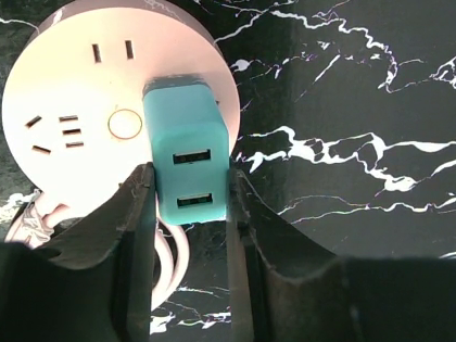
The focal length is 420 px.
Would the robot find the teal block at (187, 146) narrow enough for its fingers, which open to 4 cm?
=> Yes.
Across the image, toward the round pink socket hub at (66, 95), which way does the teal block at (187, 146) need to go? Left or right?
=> Left.
